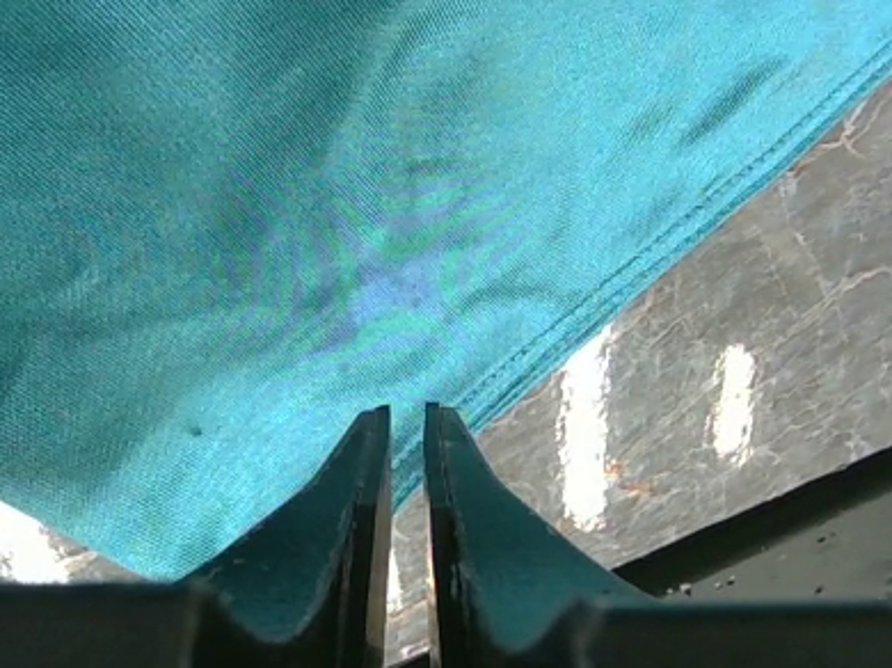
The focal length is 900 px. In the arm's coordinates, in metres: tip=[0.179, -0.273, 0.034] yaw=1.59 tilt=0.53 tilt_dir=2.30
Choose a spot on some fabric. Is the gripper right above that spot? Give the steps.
Fabric: at (145, 122)
Going straight down, the gripper lands at: (352, 356)
Offset right in the image ≈ -0.030 m
Offset up in the image ≈ 0.051 m
Image right, in the arm's axes = (cos(yaw), sin(yaw)) = (cos(1.59), sin(1.59)) = (-0.019, 1.000)
Image up, in the arm's axes = (-sin(yaw), cos(yaw)) = (-1.000, -0.019)
Move = offset right · image right + offset up · image up = -0.030 · (-0.019, 1.000) + 0.051 · (-1.000, -0.019) = (-0.050, -0.031) m
Target = tip + move = (0.179, -0.273) + (-0.050, -0.031) = (0.129, -0.304) m
Length of the move = √((-0.050)² + (-0.031)²) = 0.059 m
Lined up (within 0.02 m)? 0.059 ≥ 0.02, so no
